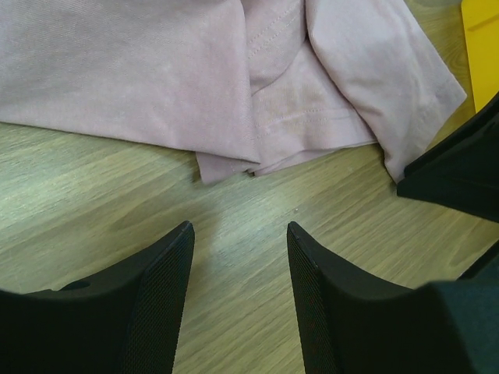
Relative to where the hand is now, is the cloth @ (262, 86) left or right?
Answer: right
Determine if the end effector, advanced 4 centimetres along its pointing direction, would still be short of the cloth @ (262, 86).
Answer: yes
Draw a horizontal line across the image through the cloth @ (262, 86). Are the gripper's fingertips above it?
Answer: no
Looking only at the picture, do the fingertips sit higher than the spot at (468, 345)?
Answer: yes
